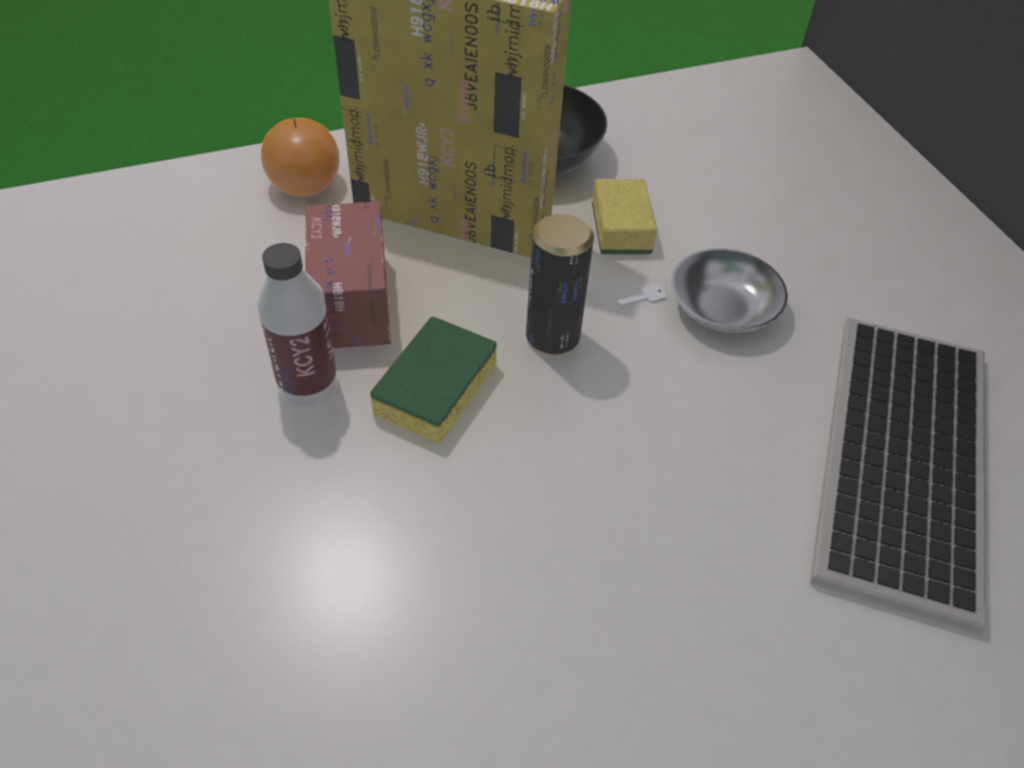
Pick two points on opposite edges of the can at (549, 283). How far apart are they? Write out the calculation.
True span ≈ 5.2 cm
Edges: (529, 282), (587, 286)
Span in the image = √((587 − 529)² + (286 − 282)²) = 58 px
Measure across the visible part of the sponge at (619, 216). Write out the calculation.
True span ≈ 6.2 cm
Edges: (594, 217), (653, 215)
Span in the image = √((653 − 594)² + (217 − 215)²) = 59 px
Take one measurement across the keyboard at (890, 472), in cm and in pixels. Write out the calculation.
True span ≈ 13.2 cm
Edges: (826, 463), (984, 485)
Span in the image = √((984 − 826)² + (485 − 463)²) = 160 px
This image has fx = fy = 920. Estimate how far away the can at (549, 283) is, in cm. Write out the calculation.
Distance from the camera = focal length × true span / span in the image = 920 × 5.2 / 58 = 82.5 cm
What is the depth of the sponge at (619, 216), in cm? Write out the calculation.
Distance from the camera = focal length × true span / span in the image = 920 × 6.2 / 59 = 96.7 cm
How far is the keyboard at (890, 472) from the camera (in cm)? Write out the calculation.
Distance from the camera = focal length × true span / span in the image = 920 × 13.2 / 160 = 75.9 cm
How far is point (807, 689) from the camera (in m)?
0.672
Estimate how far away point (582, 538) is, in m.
0.746
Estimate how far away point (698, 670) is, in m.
0.678
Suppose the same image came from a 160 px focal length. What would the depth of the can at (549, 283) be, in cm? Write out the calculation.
Distance from the camera = focal length × true span / span in the image = 160 × 5.2 / 58 = 14.3 cm
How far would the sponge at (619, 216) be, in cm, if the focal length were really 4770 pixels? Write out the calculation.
Distance from the camera = focal length × true span / span in the image = 4770 × 6.2 / 59 = 501.3 cm
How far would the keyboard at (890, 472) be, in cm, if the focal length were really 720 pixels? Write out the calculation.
Distance from the camera = focal length × true span / span in the image = 720 × 13.2 / 160 = 59.4 cm
